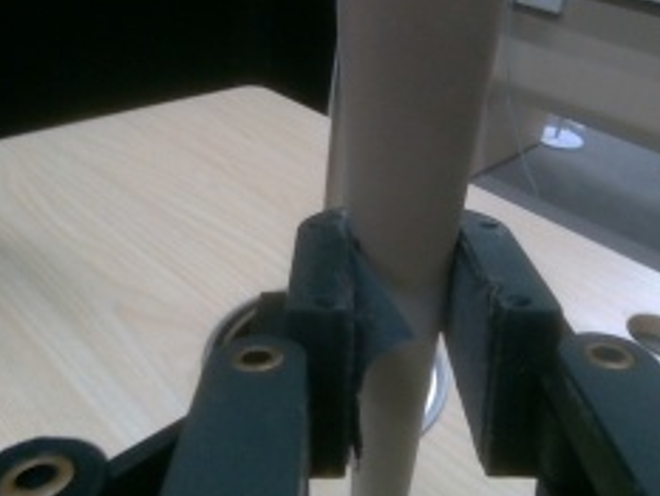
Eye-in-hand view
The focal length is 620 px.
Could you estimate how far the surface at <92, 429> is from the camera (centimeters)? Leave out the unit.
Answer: 32.7
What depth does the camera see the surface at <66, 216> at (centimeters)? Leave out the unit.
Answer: 48.0
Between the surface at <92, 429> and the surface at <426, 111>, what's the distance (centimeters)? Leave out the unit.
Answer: 30.8
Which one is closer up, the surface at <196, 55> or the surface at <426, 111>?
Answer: surface at <426, 111>
